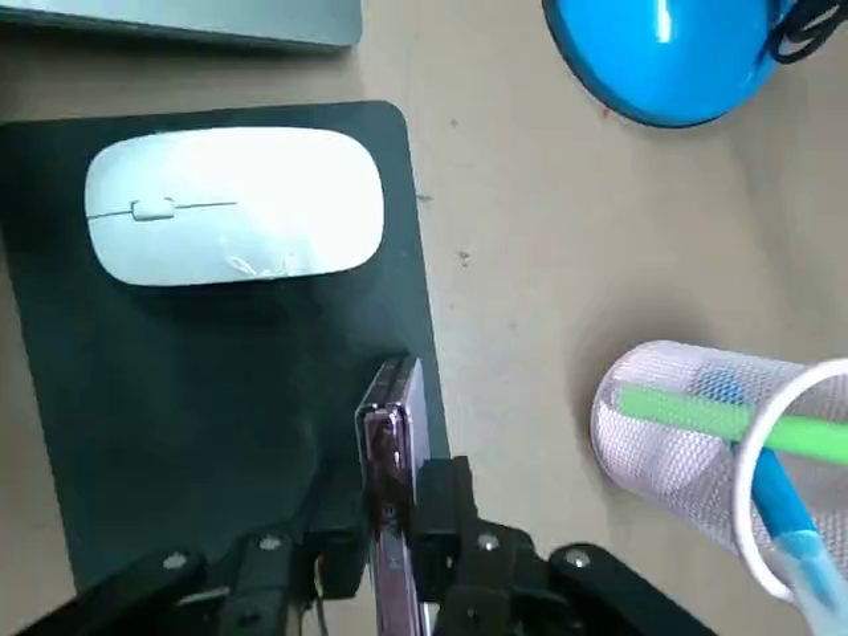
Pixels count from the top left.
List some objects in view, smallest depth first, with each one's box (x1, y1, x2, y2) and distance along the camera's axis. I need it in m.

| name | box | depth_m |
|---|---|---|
| blue pen | [693, 370, 848, 635] | 0.167 |
| white computer mouse | [85, 127, 384, 286] | 0.189 |
| white mesh pen holder | [591, 341, 848, 600] | 0.200 |
| black mouse pad | [0, 102, 447, 588] | 0.216 |
| blue round object | [545, 0, 788, 127] | 0.242 |

